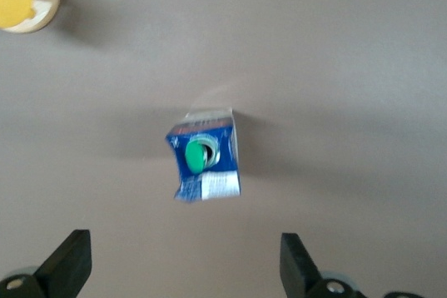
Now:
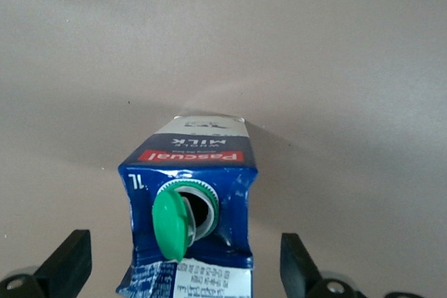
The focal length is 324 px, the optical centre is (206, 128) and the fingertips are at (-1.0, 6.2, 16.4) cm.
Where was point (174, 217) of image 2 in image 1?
[196, 151]
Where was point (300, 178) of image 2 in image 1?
[276, 143]
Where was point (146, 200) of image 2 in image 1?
[180, 152]
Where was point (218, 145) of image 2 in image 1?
[213, 122]
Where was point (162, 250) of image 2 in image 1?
[192, 170]
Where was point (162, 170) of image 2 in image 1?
[186, 136]
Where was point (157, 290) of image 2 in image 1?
[194, 190]
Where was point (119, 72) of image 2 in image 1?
[145, 92]
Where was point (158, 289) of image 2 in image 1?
[195, 190]
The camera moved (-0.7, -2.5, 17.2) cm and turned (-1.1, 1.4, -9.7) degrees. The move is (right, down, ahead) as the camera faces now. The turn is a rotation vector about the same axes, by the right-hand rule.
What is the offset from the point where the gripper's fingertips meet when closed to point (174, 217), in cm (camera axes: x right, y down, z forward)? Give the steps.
Match in image 1: (196, 151)
Lens distortion: small
With the camera's turn undone = (196, 151) rotated by (1.1, -1.4, 9.7) degrees = (185, 142)
Shift in y = 142 − 217 = -75 px
Pixels from centre = 142 − 128 = 14 px
Depth = (focal length × move down − pixels from centre × move ahead) / shift = (324 × (-2.5) − 14 × 17.2) / (-75) = (-810 − 240.8) / (-75) = -1050.8 / (-75) = 14.0 cm
Right of the camera = (x − centre x) × depth / focal length = (174 − 206) × 14.0 / 324 = -1.4 cm
Down from the camera = (y − centre y) × depth / focal length = (217 − 128) × 14.0 / 324 = 3.8 cm
Offset = (right, down, depth) − fingertips = (-1.4, 3.8, 14.0) − (-1.0, 6.2, 16.4) = (-0.4, -2.4, -2.4) cm
Between the fingers? no
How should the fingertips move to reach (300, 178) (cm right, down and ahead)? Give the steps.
Match in image 1: (276, 143)
Lens distortion: small
With the camera's turn undone = (276, 143) rotated by (1.1, -1.4, 9.7) degrees = (265, 148)
Shift in x = 265 − 300 = -35 px
Pixels from centre = 265 − 206 = 59 px
Depth = (focal length × move right − pixels from centre × move ahead) / shift = (324 × (-0.7) − 59 × 17.2) / (-35) = (-226.8 − 1014.8) / (-35) = -1241.6 / (-35) = 35.5 cm
Right of the camera = (x − centre x) × depth / focal length = (300 − 206) × 35.5 / 324 = 10.3 cm
Down from the camera = (y − centre y) × depth / focal length = (178 − 128) × 35.5 / 324 = 5.5 cm
Offset = (right, down, depth) − fingertips = (10.3, 5.5, 35.5) − (-1.0, 6.2, 16.4) = (11.3, -0.7, 19.1) cm
Between the fingers? no
